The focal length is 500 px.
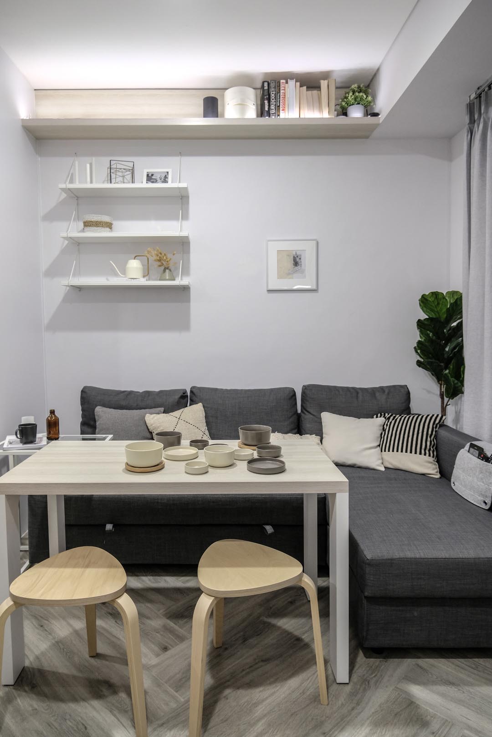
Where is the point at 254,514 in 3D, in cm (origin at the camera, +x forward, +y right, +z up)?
(245, 4, -72)

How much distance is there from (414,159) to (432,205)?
0.33 metres

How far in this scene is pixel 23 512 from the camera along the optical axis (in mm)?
2998

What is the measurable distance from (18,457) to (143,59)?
8.05 feet

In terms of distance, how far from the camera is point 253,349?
3.43 m

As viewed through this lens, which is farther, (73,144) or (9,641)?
(73,144)

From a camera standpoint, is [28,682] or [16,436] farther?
[16,436]

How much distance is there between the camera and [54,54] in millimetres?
2879

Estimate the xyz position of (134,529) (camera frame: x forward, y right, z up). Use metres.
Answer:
(2.49, -0.56, -0.81)

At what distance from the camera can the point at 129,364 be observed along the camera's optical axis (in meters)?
3.44

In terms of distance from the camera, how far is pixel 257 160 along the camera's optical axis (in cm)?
333

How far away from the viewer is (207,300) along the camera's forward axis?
134 inches

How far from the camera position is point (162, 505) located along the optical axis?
244 centimetres

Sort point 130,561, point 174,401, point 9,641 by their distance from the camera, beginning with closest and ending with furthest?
point 9,641
point 130,561
point 174,401

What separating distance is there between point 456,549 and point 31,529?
1969mm

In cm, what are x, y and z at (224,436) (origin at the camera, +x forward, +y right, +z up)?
(302, -13, -41)

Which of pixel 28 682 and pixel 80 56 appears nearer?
pixel 28 682

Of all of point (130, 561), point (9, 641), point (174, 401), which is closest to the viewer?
point (9, 641)

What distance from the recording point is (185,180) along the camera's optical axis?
3346 millimetres

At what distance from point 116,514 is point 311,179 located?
96.0 inches

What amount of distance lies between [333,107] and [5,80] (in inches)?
77.3

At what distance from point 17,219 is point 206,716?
8.97 ft

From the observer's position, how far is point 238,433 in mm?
3043
